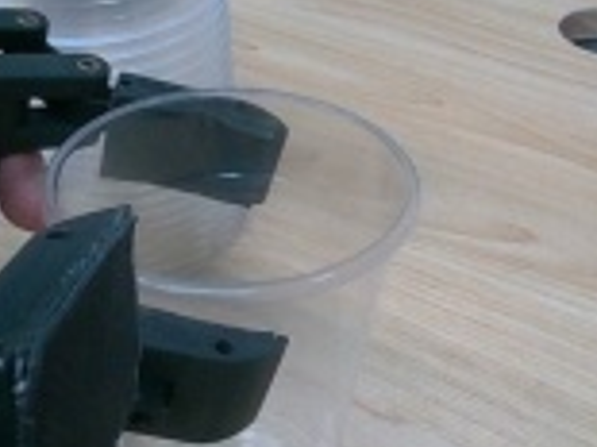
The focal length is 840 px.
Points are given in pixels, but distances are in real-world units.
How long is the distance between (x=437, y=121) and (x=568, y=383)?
5.58 inches

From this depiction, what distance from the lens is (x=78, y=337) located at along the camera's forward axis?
8.1cm

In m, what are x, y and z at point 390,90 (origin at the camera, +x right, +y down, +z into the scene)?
(0.041, -0.059, 0.375)

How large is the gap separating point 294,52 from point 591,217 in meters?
0.17

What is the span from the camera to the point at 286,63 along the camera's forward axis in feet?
1.30

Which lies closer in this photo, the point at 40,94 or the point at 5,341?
the point at 5,341

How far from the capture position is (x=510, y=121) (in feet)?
1.17

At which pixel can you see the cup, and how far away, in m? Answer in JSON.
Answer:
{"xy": [313, 310], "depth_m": 0.151}

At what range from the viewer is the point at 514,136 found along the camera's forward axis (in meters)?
0.34

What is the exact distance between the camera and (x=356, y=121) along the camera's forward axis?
18.6cm

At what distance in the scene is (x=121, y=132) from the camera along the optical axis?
0.18 meters

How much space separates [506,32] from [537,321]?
0.20 metres

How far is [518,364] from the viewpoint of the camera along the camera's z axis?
0.26 m

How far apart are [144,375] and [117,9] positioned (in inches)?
4.82

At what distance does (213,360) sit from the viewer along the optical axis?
0.13 meters

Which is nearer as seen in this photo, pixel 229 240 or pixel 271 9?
pixel 229 240

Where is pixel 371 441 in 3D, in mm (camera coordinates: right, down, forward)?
(21, 61, 235)

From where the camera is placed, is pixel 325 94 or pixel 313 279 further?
pixel 325 94
